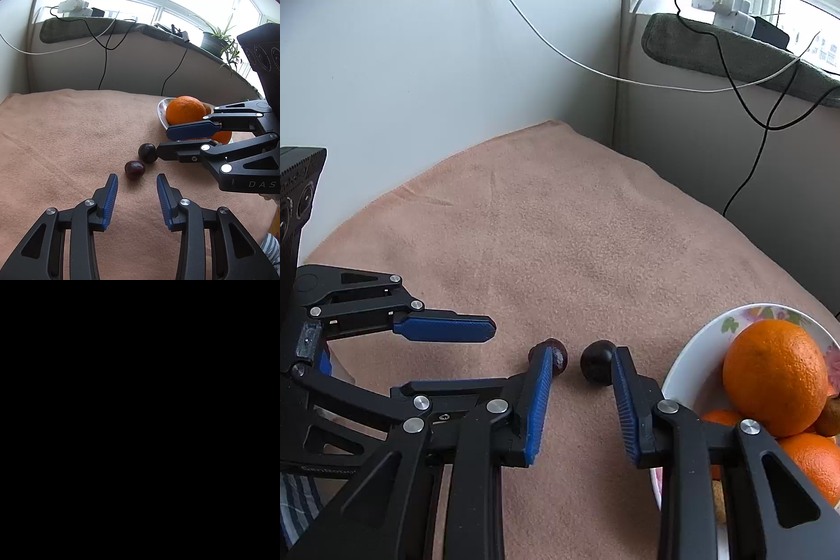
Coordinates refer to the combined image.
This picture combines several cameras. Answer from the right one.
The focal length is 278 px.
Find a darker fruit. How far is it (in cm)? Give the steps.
Position in the image: (597, 362)
Opposite edges: (595, 384), (599, 339)
Span in pixels = sqrt((599 - 595)^2 + (384 - 339)^2) = 45 px
Real span ≈ 2.7 cm
Depth = focal length * real span / span in pixels = 278 * 2.7 / 45 = 16.7 cm
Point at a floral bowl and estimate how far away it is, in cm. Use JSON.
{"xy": [692, 346], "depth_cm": 14.7}
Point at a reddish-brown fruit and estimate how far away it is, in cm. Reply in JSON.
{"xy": [560, 352], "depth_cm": 16.3}
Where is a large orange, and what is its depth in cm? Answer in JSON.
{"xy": [774, 377], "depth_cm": 10.0}
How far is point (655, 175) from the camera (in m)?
0.288
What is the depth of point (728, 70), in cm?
23.5
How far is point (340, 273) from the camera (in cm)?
12.2
